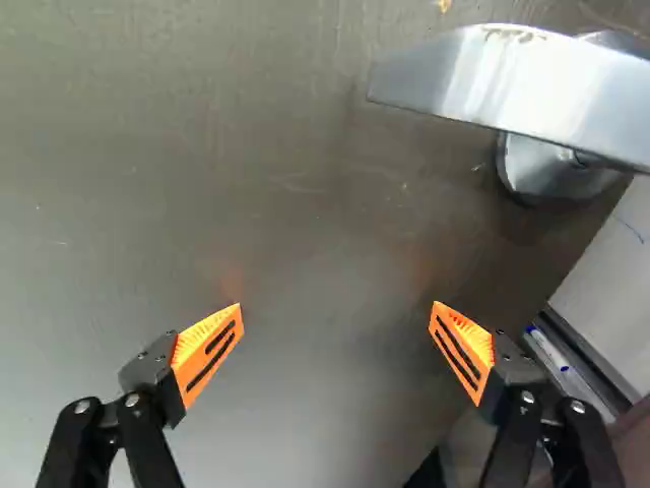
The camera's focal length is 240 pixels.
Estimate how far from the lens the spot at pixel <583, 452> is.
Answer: approx. 80 mm
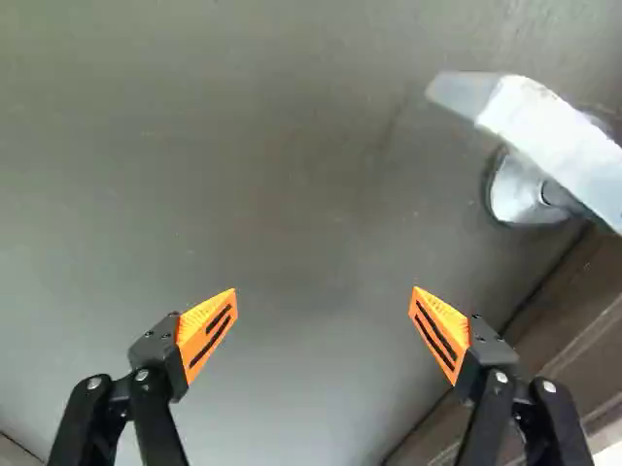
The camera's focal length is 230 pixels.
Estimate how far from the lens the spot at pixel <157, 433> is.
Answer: approx. 81 mm
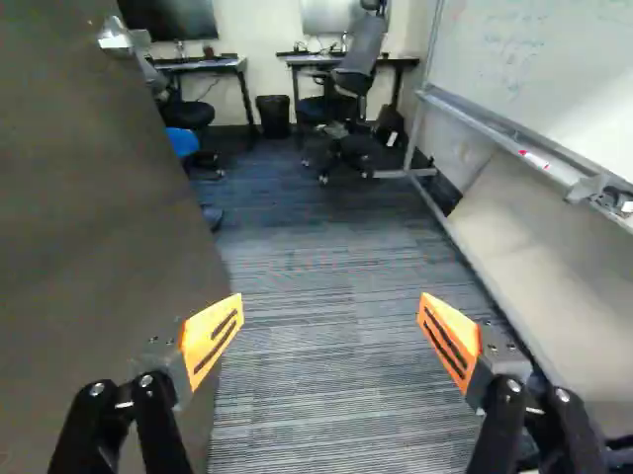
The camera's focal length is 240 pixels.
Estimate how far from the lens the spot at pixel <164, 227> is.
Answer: approx. 658 mm
